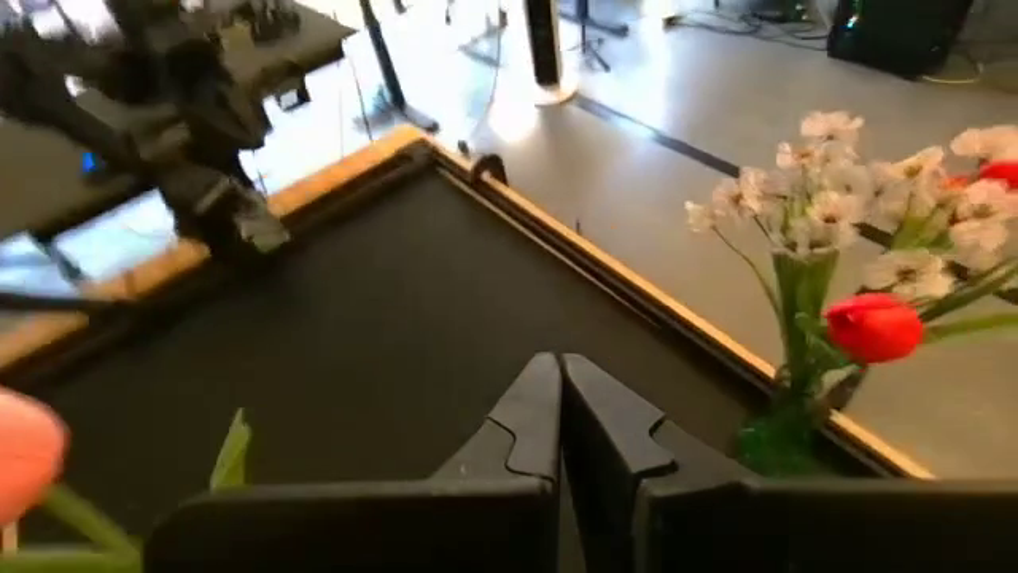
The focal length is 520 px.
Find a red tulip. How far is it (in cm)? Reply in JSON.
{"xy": [875, 325], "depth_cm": 23.5}
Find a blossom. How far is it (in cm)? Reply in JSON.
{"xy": [924, 277], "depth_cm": 27.2}
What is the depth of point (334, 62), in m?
1.11
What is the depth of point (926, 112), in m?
2.25
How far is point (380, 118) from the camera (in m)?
2.90
